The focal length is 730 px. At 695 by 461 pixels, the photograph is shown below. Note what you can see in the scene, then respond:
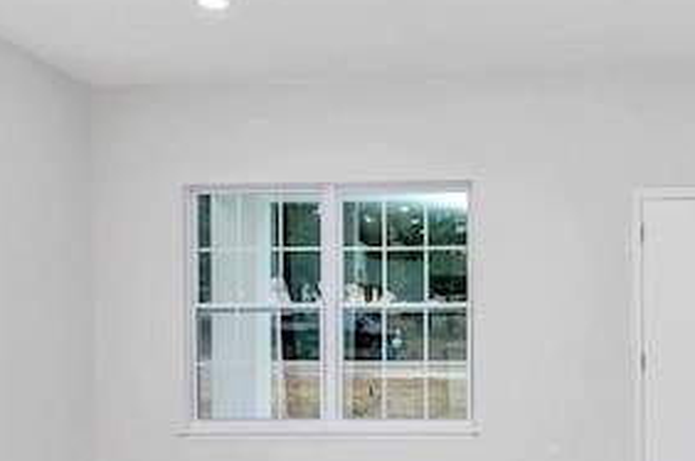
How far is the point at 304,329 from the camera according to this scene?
15.3ft

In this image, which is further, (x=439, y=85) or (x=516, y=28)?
(x=439, y=85)

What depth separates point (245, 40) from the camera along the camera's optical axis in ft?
13.1

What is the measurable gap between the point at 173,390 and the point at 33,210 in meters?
1.27

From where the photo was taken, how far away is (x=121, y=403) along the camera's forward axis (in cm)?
472

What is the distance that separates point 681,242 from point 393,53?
198cm

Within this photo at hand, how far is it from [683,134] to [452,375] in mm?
2025

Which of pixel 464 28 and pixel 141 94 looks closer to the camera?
pixel 464 28

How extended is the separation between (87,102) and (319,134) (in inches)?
55.4

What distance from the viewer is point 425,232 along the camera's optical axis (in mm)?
4570

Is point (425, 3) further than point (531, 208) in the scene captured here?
No

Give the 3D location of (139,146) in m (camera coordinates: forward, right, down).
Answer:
(4.88, -1.22, -0.48)

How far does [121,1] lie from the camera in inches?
142

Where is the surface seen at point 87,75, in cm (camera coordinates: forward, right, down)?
(471, -143, -86)

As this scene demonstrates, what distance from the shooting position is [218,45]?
4.09 m

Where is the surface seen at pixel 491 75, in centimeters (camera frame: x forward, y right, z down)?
(435, 87, -90)

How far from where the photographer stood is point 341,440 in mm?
4431

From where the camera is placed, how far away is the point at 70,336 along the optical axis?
14.9 feet

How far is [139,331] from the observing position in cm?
476

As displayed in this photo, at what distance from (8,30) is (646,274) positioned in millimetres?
3564

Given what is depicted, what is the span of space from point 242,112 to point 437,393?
209cm
